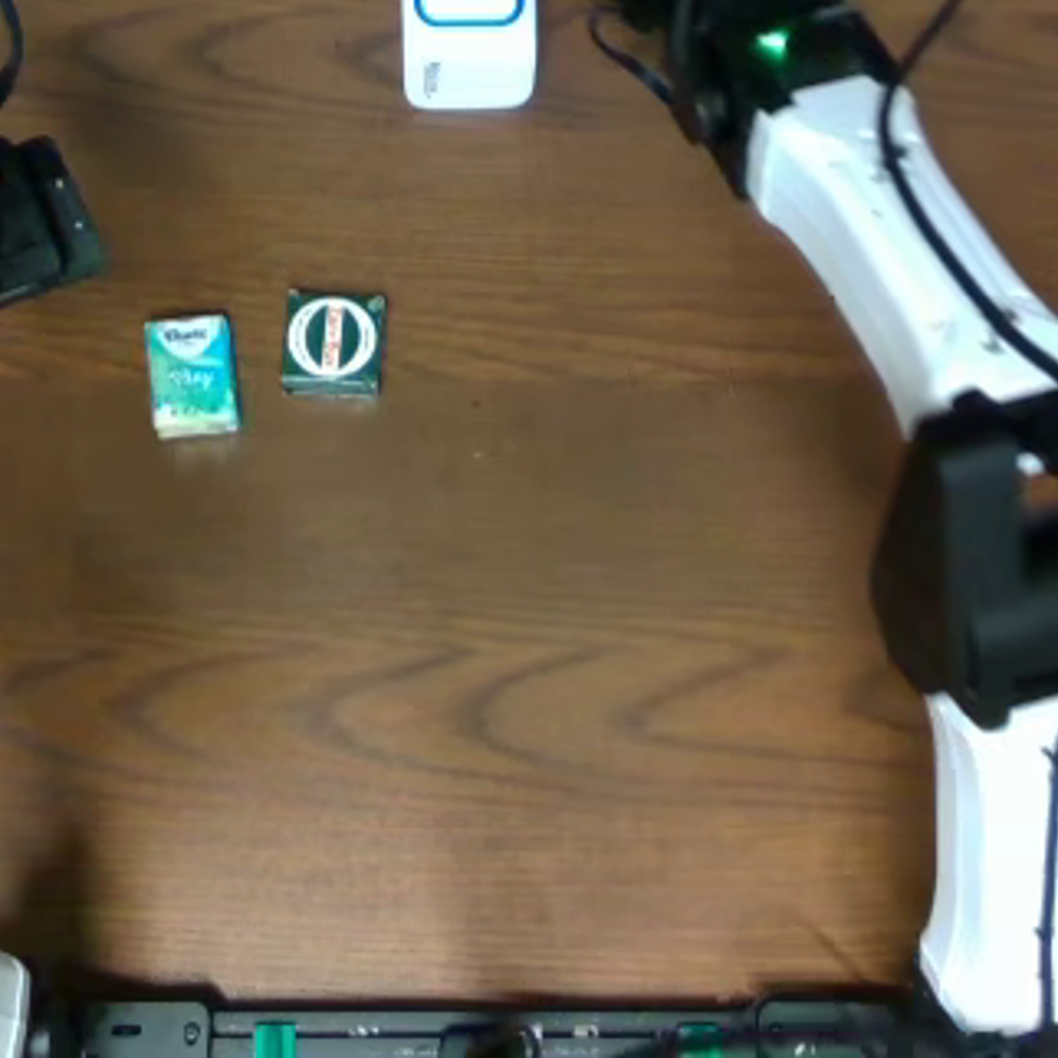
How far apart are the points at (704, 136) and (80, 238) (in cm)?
28.5
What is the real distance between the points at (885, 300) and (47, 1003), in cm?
50.2
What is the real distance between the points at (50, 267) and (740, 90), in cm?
30.9
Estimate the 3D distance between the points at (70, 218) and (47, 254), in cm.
3.0
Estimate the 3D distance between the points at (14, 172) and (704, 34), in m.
0.316
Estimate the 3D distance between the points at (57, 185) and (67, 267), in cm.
3.8
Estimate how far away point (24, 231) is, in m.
0.663
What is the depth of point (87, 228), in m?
0.687
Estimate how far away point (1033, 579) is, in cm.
54.9
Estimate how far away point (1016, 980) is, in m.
0.651
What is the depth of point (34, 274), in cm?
66.3
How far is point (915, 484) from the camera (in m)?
0.539
